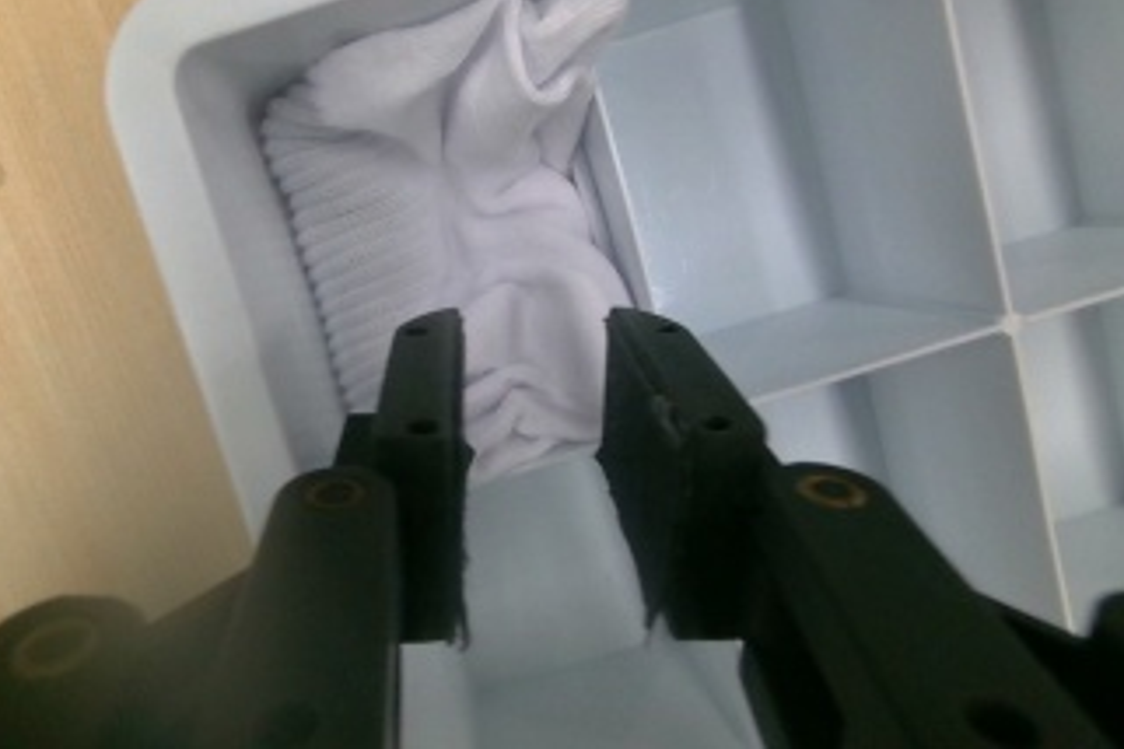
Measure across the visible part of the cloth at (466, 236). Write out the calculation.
True span ≈ 5.4 cm
Edge pixels: (296, 238), (594, 235)
Span in the image = √((594 − 296)² + (238 − 235)²) = 298 px
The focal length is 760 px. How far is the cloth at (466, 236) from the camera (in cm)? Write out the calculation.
Depth = focal length × true span ÷ span in the image = 760 × 5.4 ÷ 298 = 13.8 cm
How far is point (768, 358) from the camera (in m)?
0.153
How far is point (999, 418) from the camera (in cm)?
14.0
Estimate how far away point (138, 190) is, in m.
0.098
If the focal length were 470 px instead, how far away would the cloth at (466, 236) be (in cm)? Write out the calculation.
Depth = focal length × true span ÷ span in the image = 470 × 5.4 ÷ 298 = 8.5 cm
